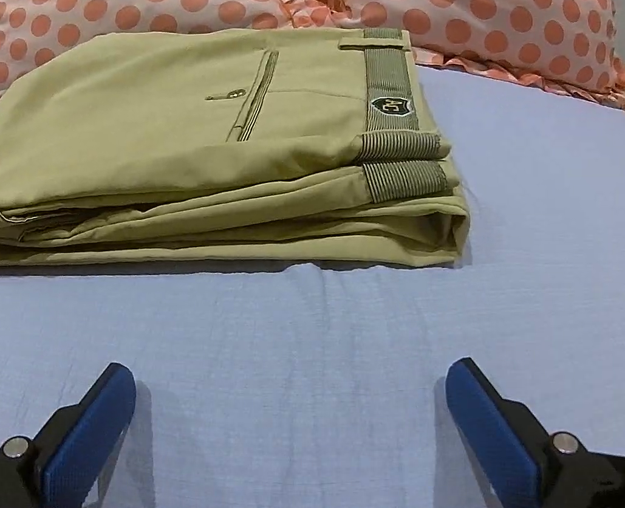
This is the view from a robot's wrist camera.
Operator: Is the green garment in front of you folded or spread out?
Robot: It is folded.
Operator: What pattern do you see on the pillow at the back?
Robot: The pillow has a pattern of orange polka dots.
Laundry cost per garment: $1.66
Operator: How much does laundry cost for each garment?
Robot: $1.66
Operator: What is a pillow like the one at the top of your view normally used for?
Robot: It is normally used to rest your head on while lying down.
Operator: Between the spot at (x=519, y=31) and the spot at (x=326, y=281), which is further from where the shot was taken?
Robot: The spot at (x=519, y=31).
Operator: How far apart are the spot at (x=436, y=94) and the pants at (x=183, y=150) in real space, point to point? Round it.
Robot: 0.22 m.
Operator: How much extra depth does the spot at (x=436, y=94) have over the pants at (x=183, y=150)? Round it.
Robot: 0.14 m.
